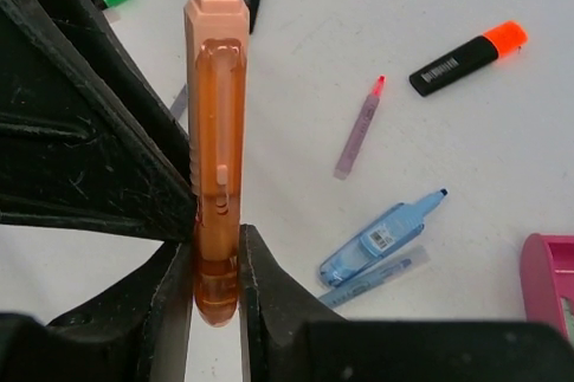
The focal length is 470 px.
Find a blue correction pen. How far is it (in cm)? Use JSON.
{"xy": [400, 222], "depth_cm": 33.8}
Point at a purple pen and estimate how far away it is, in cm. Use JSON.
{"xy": [363, 120], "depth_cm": 38.4}
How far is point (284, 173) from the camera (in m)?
0.381
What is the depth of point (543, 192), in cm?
34.9
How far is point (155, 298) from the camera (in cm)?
8.7
